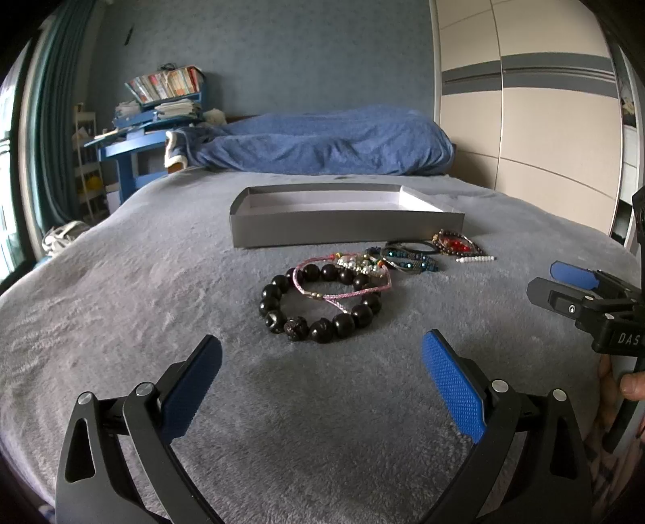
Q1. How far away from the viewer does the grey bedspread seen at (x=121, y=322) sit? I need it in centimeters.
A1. 13.5 cm

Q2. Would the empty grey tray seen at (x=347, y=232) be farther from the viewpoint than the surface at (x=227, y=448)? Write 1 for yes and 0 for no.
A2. 1

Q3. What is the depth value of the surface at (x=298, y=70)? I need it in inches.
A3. 56.9 in

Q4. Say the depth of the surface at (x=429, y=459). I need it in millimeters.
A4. 69 mm

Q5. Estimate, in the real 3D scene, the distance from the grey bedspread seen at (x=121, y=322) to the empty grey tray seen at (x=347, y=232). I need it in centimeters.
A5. 23.1 cm

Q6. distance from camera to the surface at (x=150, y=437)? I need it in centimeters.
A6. 4.1 cm

